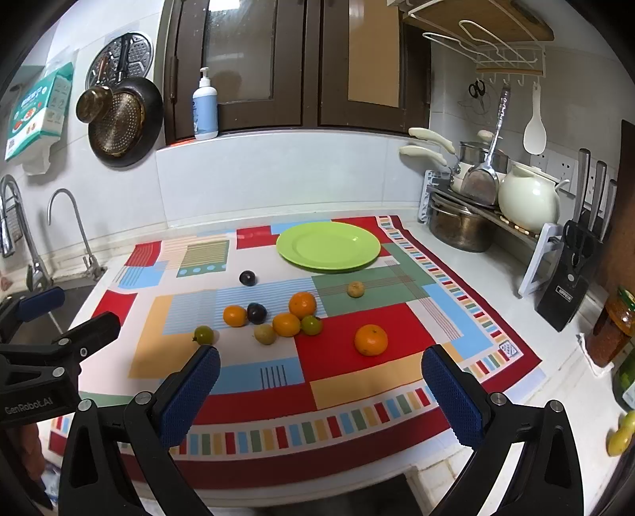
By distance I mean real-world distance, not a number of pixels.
What distance is there between point (516, 244) and point (443, 362)? Answer: ~691 millimetres
What distance is there between point (208, 111) and point (151, 238)? Answer: ~347 millimetres
What distance is there between point (227, 340) and point (243, 442)? Answer: ~147 millimetres
depth of point (516, 244) Answer: ~536 millimetres
Of point (443, 362) and point (420, 93), which lies nearer to the camera? Answer: Point (443, 362)
What depth does the camera see point (151, 238) at? Answer: ~520 millimetres
Is point (227, 340) nearer than 500 millimetres to the camera or not? Answer: Yes
camera to point (208, 111) distance pls Answer: ~424 millimetres
